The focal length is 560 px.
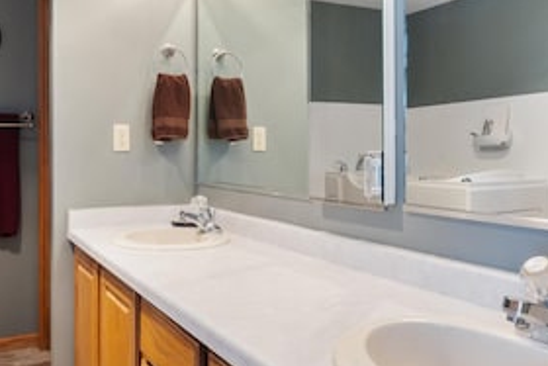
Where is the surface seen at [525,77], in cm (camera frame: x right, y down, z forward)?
(50, -21, 114)

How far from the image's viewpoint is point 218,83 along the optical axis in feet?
7.66

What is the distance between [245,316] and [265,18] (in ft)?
4.11

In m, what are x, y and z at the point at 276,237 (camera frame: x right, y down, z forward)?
(0.01, 0.18, 1.87)

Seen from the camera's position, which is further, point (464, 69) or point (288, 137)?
point (288, 137)

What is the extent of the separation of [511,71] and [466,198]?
0.28 meters

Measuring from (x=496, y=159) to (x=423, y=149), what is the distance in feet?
0.63

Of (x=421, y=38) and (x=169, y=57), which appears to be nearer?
(x=421, y=38)

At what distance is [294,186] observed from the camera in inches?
72.9

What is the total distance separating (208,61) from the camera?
2392 mm

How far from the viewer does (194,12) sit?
2.48 metres

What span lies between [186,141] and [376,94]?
1230 millimetres

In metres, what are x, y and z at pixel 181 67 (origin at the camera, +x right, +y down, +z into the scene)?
(-0.42, -0.52, 2.47)

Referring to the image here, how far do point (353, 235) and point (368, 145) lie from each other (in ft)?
0.85

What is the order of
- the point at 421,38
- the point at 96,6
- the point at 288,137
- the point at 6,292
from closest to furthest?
the point at 421,38 → the point at 288,137 → the point at 96,6 → the point at 6,292

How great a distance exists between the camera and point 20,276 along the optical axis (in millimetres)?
3187

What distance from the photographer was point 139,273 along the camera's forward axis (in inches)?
57.7

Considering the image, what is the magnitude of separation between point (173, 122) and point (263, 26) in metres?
0.60

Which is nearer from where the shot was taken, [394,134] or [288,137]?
[394,134]

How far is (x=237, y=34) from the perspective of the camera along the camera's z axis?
218 centimetres

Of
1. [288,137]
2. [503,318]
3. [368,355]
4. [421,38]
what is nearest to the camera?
[368,355]

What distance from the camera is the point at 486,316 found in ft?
3.64

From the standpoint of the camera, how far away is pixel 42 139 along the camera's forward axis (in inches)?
125
